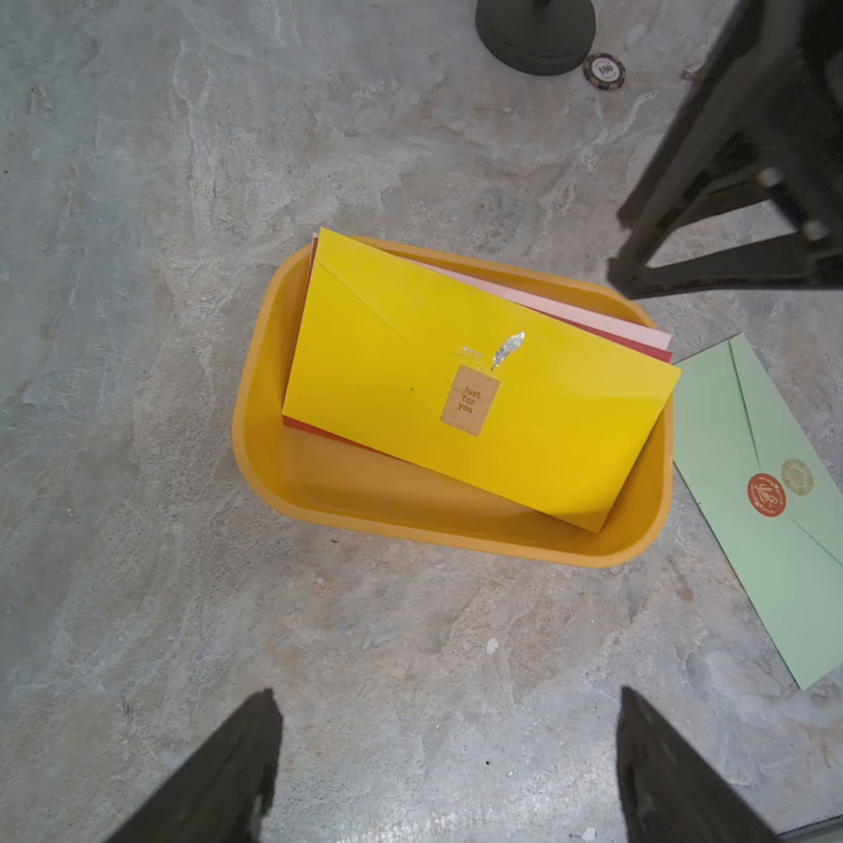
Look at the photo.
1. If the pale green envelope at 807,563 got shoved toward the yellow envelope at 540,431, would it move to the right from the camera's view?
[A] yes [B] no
[B] no
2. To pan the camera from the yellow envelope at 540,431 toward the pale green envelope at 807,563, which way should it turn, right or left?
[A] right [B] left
[A] right
